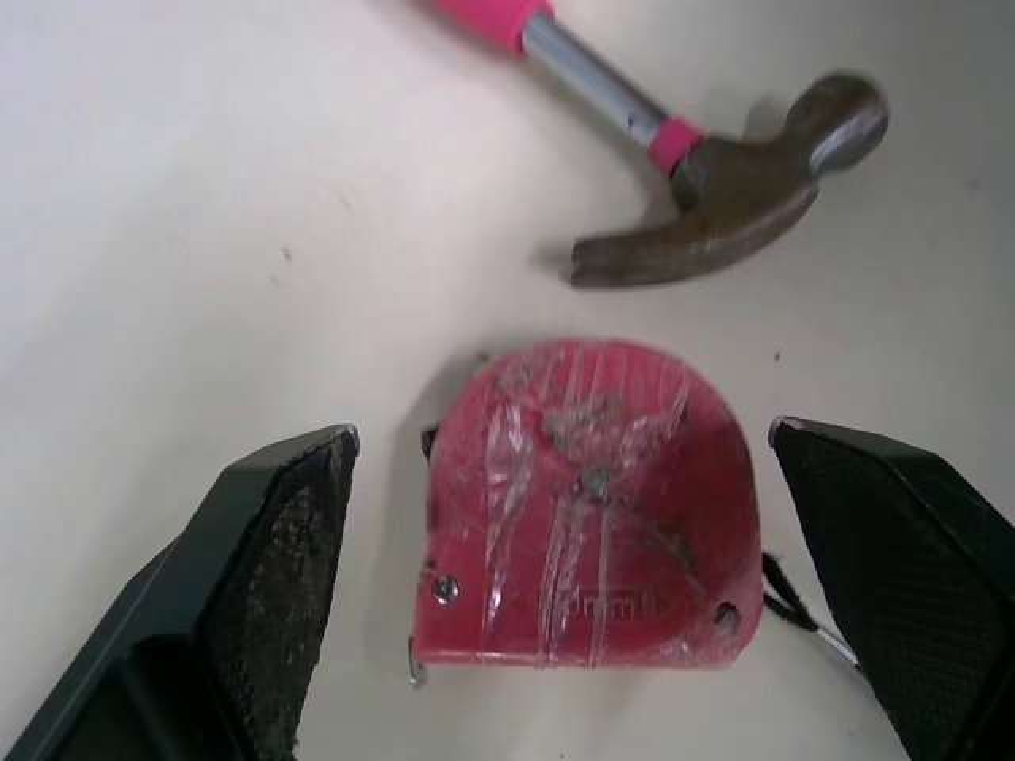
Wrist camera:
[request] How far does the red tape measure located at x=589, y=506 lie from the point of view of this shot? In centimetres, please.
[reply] It's about 9.6 cm away.
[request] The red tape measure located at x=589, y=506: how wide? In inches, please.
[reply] roughly 2.0 in
